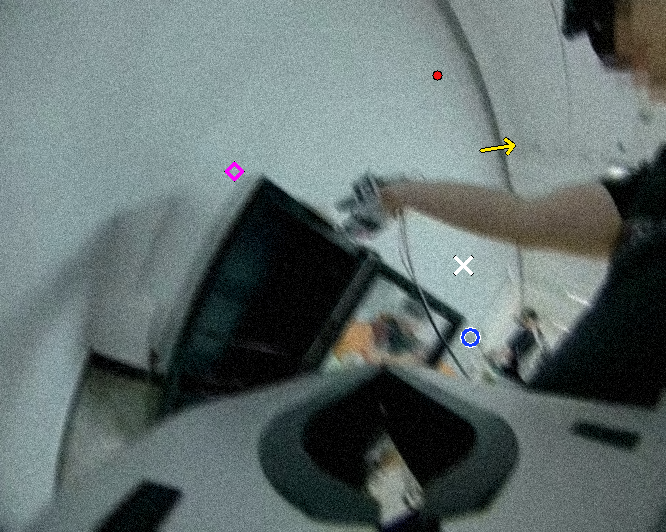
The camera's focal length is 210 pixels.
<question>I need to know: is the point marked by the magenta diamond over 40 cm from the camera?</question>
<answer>Yes</answer>
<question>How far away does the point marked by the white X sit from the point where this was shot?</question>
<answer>Somewhere near 195 cm.</answer>
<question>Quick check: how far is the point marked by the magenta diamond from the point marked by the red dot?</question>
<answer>roughly 143 cm</answer>
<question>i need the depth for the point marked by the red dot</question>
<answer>That's 101 cm.</answer>
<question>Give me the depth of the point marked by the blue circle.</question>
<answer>The depth is 299 cm.</answer>
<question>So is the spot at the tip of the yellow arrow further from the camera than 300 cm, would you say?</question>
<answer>No</answer>
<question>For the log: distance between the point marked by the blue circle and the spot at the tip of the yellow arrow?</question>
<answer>They're about 296 cm apart.</answer>
